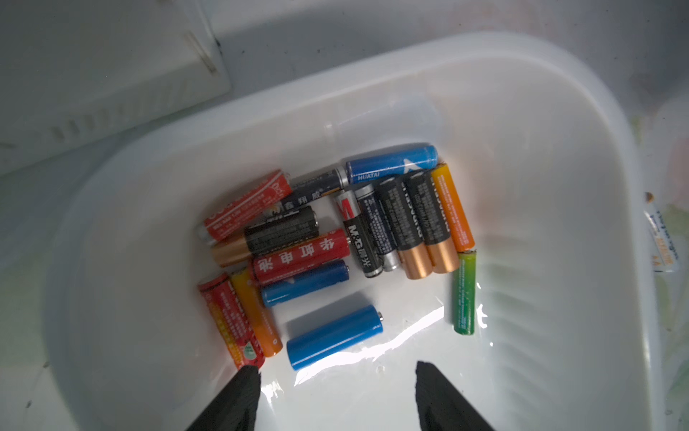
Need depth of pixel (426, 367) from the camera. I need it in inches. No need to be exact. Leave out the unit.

3

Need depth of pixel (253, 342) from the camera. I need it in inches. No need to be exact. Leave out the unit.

5

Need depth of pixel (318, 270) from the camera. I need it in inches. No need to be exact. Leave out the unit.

5

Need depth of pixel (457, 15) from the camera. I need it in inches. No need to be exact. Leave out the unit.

5

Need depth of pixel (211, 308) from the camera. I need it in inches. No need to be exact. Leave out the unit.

4

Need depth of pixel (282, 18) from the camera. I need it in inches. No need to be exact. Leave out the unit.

4

